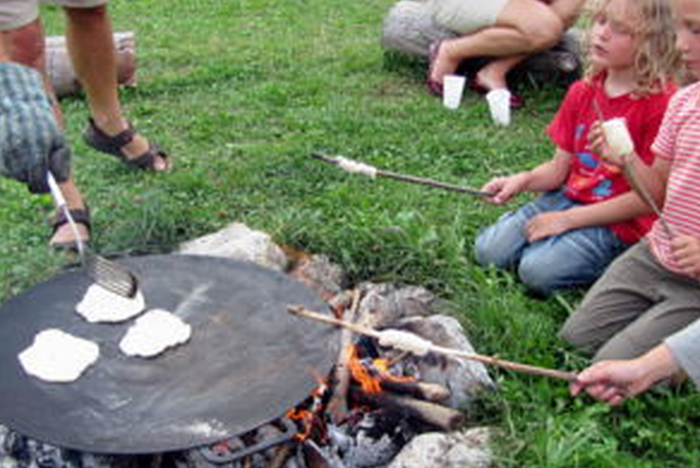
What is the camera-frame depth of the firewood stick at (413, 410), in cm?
242.4
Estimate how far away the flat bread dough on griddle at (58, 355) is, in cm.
218.4
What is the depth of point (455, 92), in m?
4.945
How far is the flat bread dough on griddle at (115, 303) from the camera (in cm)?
238.9
